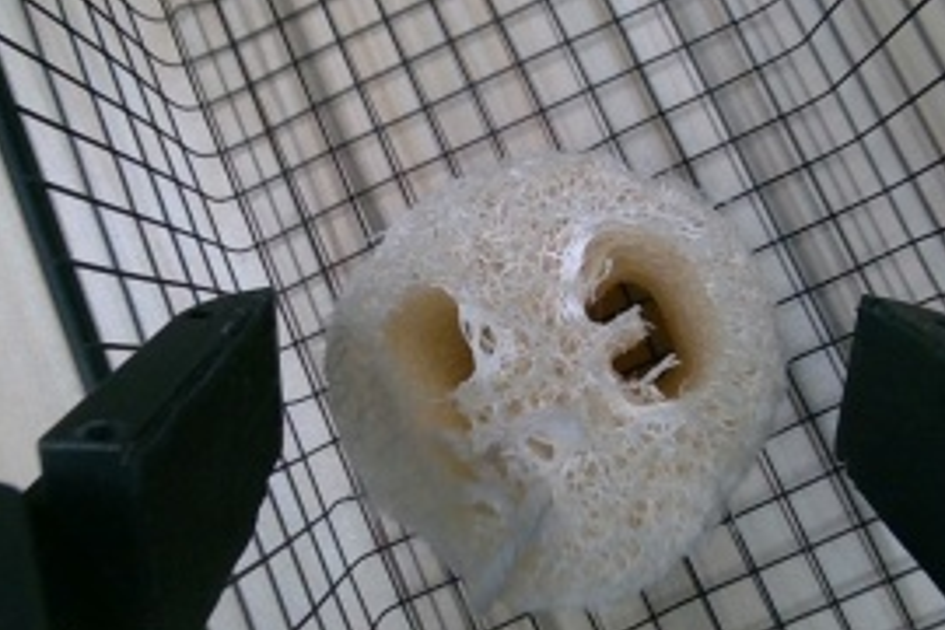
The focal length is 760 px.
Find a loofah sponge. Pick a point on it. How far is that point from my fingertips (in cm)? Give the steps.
Where the fingertips would meet: pixel (545, 320), depth ≈ 11.2 cm
Loofah sponge: pixel (554, 358), depth ≈ 9.9 cm
Forward = object depth - fingertip depth = 9.9 - 11.2 = -1.3 cm
Right of the fingertips ≈ 0.0 cm
Down from the fingertips ≈ 0.4 cm
Straight-line distance = √(forward² + right² + down²) = √((-1.3)² + 0.0² + 0.4²) = 1.4 cm
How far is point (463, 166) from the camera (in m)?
0.186
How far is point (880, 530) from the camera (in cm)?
16.9
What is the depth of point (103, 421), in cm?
6.6
